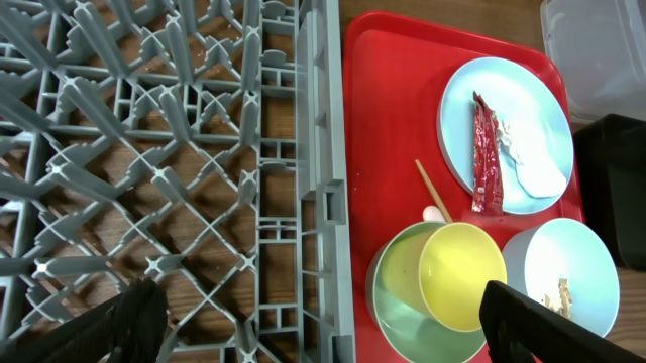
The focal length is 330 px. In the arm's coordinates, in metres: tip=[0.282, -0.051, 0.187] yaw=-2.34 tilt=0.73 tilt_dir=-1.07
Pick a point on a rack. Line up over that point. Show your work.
Rack: pixel (151, 151)
Spot straight below the gripper: (262, 273)
Error right in the picture ~ -0.092 m
Error up in the picture ~ 0.091 m
Picture right, in the arm's axes = (cos(yaw), sin(yaw)) = (cos(-2.34), sin(-2.34)) = (-0.696, -0.718)
Picture up, in the arm's axes = (-sin(yaw), cos(yaw)) = (0.718, -0.696)
Move = error right * picture right + error up * picture up = -0.092 * (-0.696, -0.718) + 0.091 * (0.718, -0.696) = (0.129, 0.003) m
Target = tip + move = (0.282, -0.051) + (0.129, 0.003) = (0.411, -0.048) m
Distance to move = sqrt(0.129**2 + 0.003**2) = 0.129 m
Lined up already (within 0.02 m)? 0.129 >= 0.02, so no
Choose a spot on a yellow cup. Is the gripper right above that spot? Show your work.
Yellow cup: pixel (459, 282)
Spot straight below the gripper: (262, 273)
Error right in the picture ~ 0.143 m
Error up in the picture ~ -0.004 m
Picture right, in the arm's axes = (cos(yaw), sin(yaw)) = (cos(-2.34), sin(-2.34)) = (-0.696, -0.718)
Picture up, in the arm's axes = (-sin(yaw), cos(yaw)) = (0.718, -0.696)
Move = error right * picture right + error up * picture up = 0.143 * (-0.696, -0.718) + (-0.004) * (0.718, -0.696) = (-0.102, -0.100) m
Target = tip + move = (0.282, -0.051) + (-0.102, -0.100) = (0.180, -0.151) m
Distance to move = sqrt((-0.102)**2 + (-0.100)**2) = 0.143 m
Lined up (within 0.02 m)? 0.143 >= 0.02, so no
